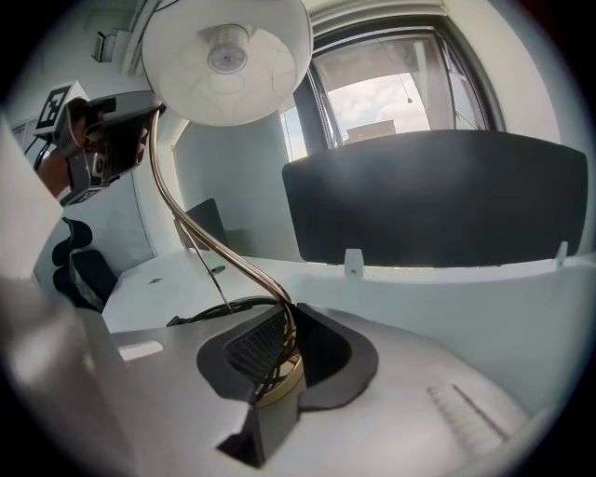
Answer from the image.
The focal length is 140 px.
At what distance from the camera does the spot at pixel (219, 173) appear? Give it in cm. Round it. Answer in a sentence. From the look of it, the spot at pixel (219, 173) is 69 centimeters from the camera.
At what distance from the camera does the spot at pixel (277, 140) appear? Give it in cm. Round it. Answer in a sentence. From the look of it, the spot at pixel (277, 140) is 48 centimeters from the camera.
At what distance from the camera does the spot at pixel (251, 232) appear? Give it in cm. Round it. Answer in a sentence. From the look of it, the spot at pixel (251, 232) is 70 centimeters from the camera.
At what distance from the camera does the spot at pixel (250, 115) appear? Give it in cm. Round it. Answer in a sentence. From the look of it, the spot at pixel (250, 115) is 49 centimeters from the camera.
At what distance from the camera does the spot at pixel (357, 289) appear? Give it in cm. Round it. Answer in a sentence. From the look of it, the spot at pixel (357, 289) is 24 centimeters from the camera.
